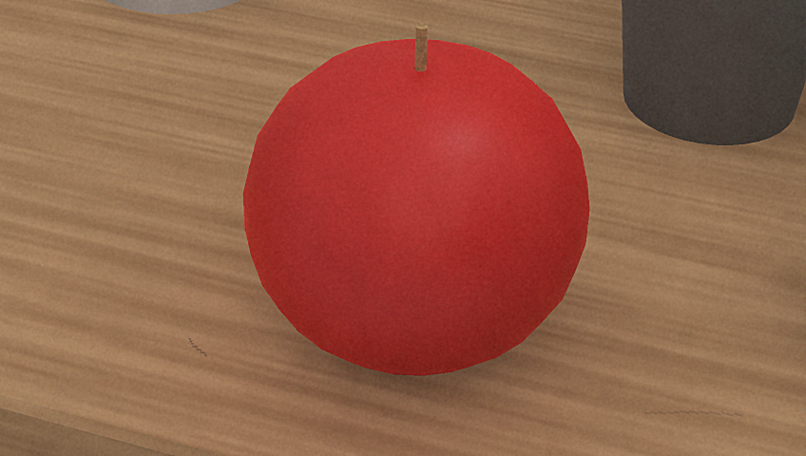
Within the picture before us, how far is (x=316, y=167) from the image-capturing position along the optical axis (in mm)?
328

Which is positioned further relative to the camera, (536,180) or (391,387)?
(391,387)

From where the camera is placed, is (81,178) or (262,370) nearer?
(262,370)

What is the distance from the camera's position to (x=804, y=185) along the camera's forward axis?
43.3 centimetres

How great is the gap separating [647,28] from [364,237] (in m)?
0.147

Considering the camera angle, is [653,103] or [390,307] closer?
[390,307]

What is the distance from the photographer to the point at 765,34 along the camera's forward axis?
423 mm

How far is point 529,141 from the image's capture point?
13.10 inches

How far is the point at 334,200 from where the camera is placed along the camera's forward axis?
0.325 m

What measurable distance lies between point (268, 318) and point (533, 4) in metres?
0.178

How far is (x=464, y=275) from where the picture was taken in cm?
32.5

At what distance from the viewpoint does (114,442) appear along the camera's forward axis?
0.351 meters

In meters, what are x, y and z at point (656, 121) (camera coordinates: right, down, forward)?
(0.072, -0.030, 0.452)

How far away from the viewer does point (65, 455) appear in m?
0.360

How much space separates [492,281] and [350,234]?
0.031 m

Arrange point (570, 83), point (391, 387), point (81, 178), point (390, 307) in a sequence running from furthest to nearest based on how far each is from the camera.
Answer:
point (570, 83), point (81, 178), point (391, 387), point (390, 307)

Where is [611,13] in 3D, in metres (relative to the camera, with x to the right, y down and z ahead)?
(0.067, -0.068, 0.510)

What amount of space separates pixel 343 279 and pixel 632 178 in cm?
13.2

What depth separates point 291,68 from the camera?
1.567 feet

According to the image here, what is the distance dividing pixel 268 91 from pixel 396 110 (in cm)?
14.4

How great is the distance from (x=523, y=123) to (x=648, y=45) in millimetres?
117

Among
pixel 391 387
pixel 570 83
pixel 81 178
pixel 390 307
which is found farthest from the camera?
pixel 570 83

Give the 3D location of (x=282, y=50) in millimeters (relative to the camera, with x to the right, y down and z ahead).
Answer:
(-37, -54, 486)
